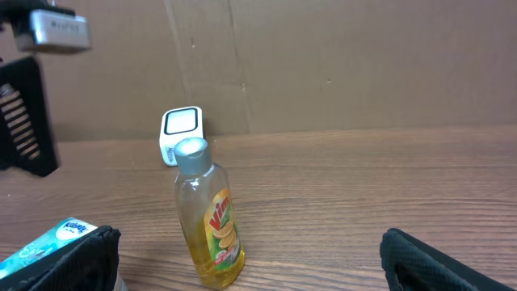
If the end effector travels 10 cm straight along where it's pointed, does it stop short of the bottle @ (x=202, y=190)?
Answer:
Yep
To get my fingers lined up with the bottle, which way and how far do I move sideways? Tell me briefly.
Answer:
Around 5.0 cm to the left.
Which direction, left or right, aligns the end effector with the teal packet? Tell me briefly.
Answer:
I'd say left.
